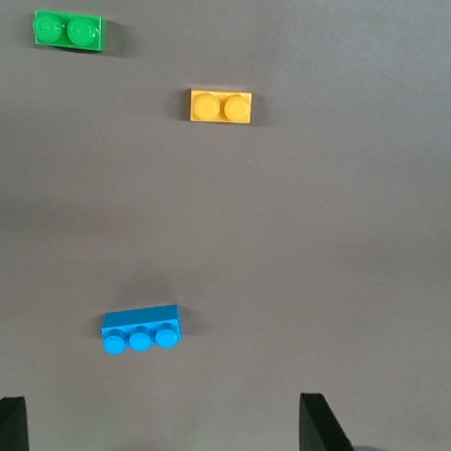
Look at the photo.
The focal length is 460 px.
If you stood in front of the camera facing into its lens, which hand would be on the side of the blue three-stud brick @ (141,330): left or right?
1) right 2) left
1

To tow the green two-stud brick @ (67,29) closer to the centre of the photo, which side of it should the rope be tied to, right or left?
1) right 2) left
1

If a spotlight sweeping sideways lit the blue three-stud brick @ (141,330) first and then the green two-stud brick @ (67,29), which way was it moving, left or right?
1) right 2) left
2

